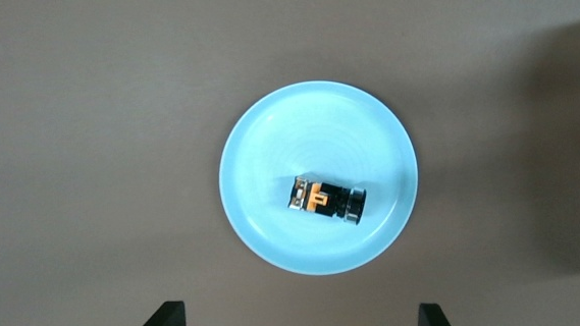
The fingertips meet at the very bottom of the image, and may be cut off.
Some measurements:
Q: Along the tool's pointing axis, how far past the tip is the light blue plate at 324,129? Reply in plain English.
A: The remaining forward travel before the fingers are even with the light blue plate at 324,129 is 219 millimeters.
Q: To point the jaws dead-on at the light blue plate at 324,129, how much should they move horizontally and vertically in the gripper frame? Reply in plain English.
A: The alignment correction needed for the light blue plate at 324,129 in the gripper frame is 8 millimeters right and 87 millimeters up.
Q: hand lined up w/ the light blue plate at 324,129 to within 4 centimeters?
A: No
